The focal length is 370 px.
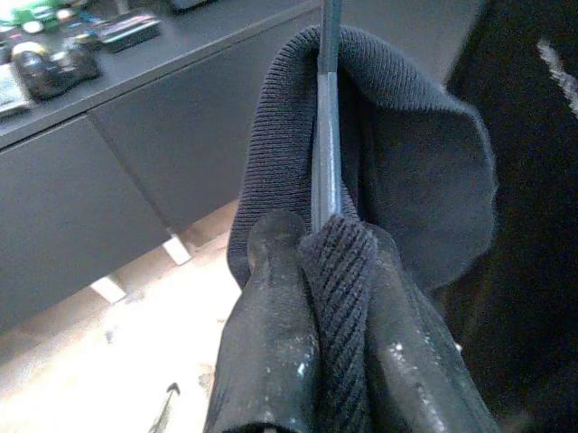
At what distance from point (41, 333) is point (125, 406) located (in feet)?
1.09

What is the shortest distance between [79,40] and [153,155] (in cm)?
19.2

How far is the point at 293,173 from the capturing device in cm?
11.4

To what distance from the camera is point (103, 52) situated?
0.59 metres

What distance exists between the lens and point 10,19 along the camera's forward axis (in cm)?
67.8

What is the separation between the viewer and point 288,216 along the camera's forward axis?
0.10 metres

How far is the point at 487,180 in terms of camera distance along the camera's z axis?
118 mm

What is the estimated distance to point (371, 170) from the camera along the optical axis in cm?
12.7

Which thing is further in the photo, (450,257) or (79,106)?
(79,106)

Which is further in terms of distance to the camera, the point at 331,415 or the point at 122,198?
the point at 122,198

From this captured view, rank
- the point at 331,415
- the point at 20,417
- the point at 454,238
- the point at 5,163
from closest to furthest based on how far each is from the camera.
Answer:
the point at 331,415 < the point at 454,238 < the point at 5,163 < the point at 20,417

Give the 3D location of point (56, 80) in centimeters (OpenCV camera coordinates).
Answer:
(-33.5, -19.5, 51.7)

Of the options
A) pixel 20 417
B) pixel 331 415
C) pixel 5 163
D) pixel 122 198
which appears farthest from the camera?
pixel 20 417

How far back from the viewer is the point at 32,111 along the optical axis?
50.4 centimetres

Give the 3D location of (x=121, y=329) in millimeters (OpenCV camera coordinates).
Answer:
(-420, 280, 898)

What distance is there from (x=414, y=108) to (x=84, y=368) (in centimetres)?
98.5

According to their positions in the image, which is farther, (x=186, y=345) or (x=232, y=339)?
(x=186, y=345)

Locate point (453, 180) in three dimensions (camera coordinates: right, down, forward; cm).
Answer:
(5.4, -1.2, 12.1)

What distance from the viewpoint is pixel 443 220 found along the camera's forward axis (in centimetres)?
12.9

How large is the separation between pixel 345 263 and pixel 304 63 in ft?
0.22

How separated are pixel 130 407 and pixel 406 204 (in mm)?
860

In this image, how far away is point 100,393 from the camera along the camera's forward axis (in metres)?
0.81
